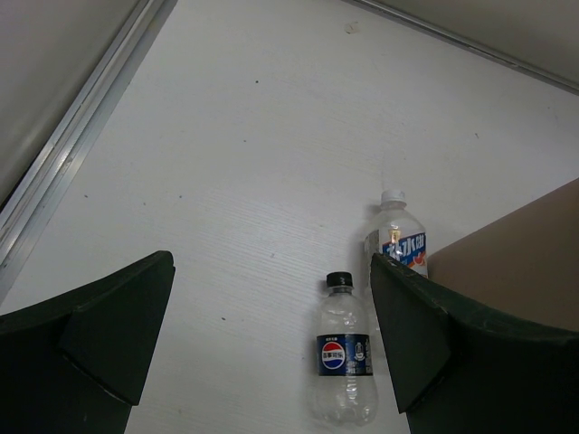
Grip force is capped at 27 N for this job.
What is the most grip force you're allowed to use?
I can use at most 27 N of grip force.
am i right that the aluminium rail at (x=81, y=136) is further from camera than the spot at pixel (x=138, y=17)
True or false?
false
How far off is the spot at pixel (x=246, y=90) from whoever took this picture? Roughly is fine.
Depth: 20in.
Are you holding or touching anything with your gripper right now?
I don't appear to be holding anything; my fingers are open.
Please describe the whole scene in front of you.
I'm looking down at a whitish surface with small dark specks, bordered by a silvery metal strip on the left and another edge at the top right. Two clear plastic bottles lie close together, one with a black cap and a Pepsi-style label, the other with a white cap and a label with blue and orange on it. A plain brown object stands at the right, and my two dark gripper fingers reach in from the lower left and lower right.
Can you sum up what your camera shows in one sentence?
Two clear plastic bottles with labels lie on a pale, speckled surface near a brown object, with my dark gripper fingers in the foreground.
